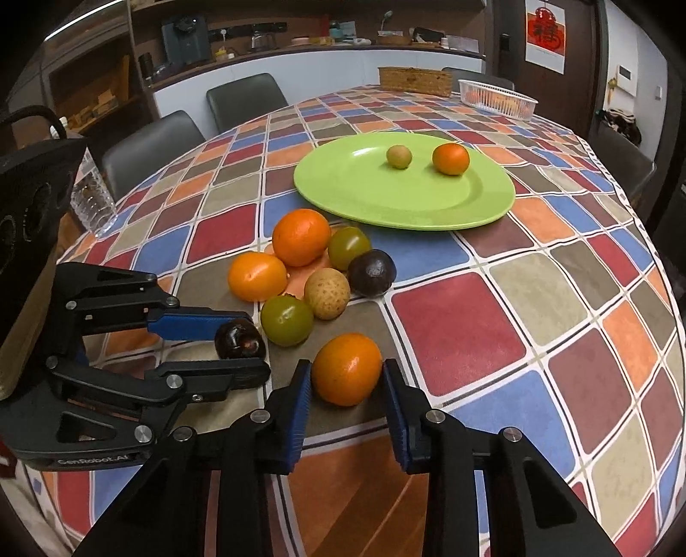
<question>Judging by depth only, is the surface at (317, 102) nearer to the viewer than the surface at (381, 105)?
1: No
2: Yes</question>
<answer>1</answer>
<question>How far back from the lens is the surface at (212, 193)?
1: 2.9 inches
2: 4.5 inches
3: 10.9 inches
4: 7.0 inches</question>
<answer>3</answer>
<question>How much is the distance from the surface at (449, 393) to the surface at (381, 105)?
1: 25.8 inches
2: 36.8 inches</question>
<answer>1</answer>
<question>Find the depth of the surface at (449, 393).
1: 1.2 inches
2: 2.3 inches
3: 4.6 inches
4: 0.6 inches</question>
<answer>3</answer>
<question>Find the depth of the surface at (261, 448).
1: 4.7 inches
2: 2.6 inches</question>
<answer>2</answer>
